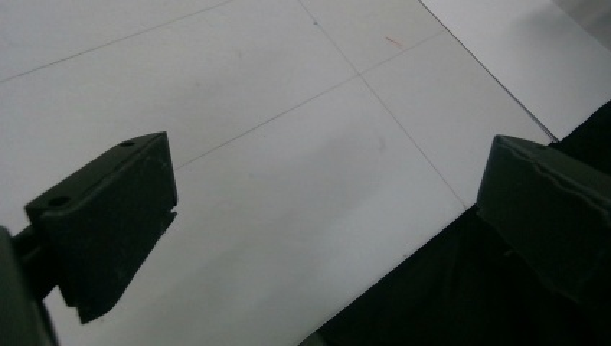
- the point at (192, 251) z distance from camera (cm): 15.1
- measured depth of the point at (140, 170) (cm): 7.1
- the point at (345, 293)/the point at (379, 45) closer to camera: point at (345, 293)
